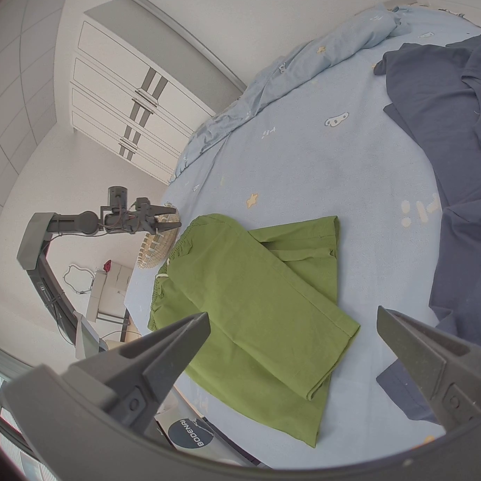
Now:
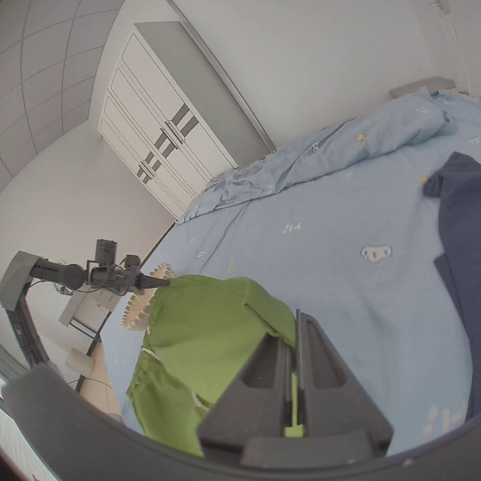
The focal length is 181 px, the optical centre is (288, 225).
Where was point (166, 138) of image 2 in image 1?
[140, 106]
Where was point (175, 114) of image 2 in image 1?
[143, 80]
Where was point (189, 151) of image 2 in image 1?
[165, 112]
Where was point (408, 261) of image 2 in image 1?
[362, 116]
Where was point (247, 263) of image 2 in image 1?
[235, 170]
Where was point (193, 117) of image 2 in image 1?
[161, 77]
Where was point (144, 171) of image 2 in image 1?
[126, 148]
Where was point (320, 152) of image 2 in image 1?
[287, 71]
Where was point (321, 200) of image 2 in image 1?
[291, 105]
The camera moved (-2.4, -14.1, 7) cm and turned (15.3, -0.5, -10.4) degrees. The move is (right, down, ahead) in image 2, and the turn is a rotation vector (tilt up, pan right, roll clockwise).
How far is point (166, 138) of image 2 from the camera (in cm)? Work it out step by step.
Same point in image 1: (140, 106)
Lens distortion: too large to triangulate
Depth by eye ~ 133.2 cm
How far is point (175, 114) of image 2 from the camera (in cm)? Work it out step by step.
Same point in image 1: (143, 80)
Lens distortion: too large to triangulate
Depth by eye ~ 113.8 cm
